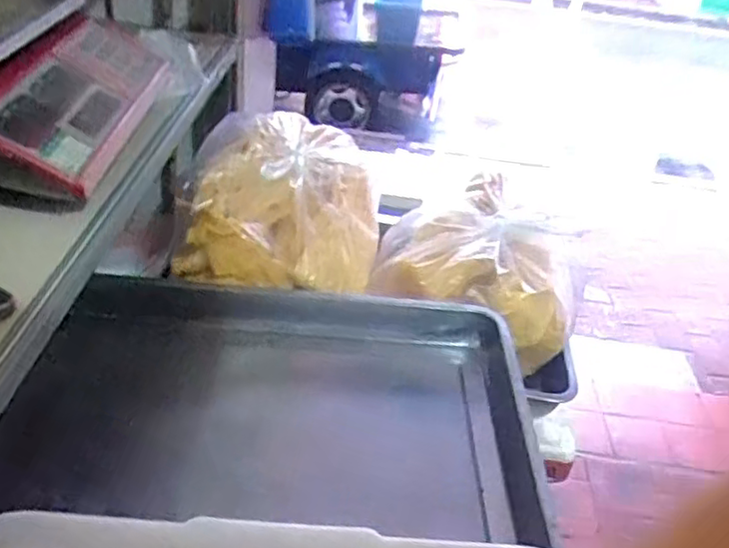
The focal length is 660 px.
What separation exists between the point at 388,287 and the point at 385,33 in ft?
6.22

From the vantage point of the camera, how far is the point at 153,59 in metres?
0.70

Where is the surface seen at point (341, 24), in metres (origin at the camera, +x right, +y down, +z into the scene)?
(-0.081, -0.865, 2.287)

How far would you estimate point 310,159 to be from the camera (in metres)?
0.90

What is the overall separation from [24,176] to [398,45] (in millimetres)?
2342

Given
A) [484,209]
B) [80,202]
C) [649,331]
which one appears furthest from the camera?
[649,331]

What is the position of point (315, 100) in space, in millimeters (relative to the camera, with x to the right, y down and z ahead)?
(-213, -747, 2841)

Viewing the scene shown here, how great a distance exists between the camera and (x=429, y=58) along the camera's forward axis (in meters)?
2.79

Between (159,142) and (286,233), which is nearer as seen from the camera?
(159,142)

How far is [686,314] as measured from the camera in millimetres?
2561

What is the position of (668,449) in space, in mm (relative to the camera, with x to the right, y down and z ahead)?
(759, 438, 1645)

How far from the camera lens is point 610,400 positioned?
175.4 cm

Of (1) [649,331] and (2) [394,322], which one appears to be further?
(1) [649,331]

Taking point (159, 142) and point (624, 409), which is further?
point (624, 409)

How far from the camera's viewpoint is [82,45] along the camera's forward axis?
2.039 ft

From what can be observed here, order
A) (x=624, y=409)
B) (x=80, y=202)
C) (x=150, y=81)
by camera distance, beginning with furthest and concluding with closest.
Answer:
(x=624, y=409) → (x=150, y=81) → (x=80, y=202)

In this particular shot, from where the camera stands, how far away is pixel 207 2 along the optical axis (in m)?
0.97

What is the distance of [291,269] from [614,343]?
5.464 ft

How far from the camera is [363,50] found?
8.390ft

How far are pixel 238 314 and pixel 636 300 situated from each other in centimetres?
210.3

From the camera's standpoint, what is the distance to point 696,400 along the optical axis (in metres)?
1.85

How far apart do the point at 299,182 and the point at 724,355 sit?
7.015 ft

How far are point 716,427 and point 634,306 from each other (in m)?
0.82
